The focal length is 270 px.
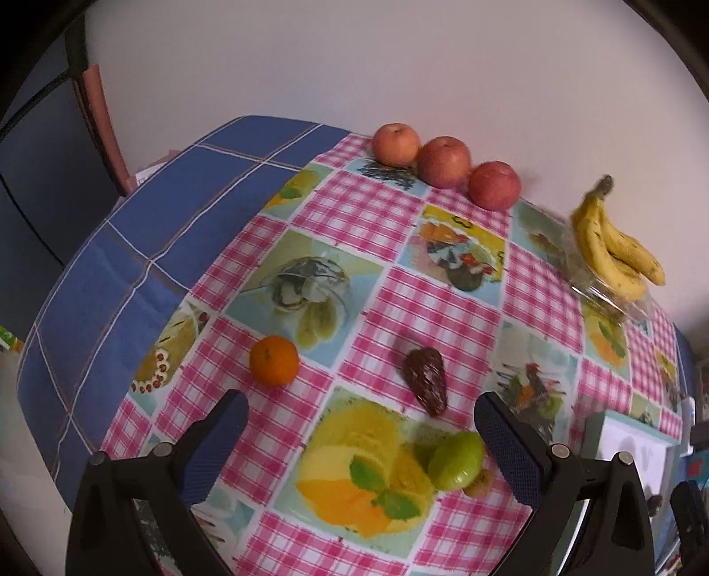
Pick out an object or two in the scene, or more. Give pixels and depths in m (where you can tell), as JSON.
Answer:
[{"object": "orange", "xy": [274, 360], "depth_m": 0.186}, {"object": "green fruit", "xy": [455, 461], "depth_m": 0.160}, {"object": "white tray", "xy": [596, 437]}, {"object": "dark brown fruit", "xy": [426, 380], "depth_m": 0.194}]

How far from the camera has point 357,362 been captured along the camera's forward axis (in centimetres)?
22.3

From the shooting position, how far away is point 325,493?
171mm

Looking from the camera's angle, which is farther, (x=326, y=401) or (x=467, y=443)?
(x=326, y=401)

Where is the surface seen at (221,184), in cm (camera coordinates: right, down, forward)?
(-19.4, -18.0, 32.0)

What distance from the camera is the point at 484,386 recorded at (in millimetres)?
220

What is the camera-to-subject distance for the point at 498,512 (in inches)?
6.51

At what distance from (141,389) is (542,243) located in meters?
0.516

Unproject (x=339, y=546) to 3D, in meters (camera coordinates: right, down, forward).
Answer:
(-0.015, 0.178, 0.150)

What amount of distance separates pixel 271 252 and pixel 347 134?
0.290m

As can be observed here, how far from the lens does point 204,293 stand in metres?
0.239

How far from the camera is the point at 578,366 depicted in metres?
0.229

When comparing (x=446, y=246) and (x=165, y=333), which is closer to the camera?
(x=165, y=333)

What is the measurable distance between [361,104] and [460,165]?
214mm

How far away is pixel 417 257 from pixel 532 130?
289mm

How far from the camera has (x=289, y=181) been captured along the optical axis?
1.048 ft

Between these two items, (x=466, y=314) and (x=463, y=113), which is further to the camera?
(x=463, y=113)

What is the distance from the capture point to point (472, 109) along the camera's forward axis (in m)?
0.298
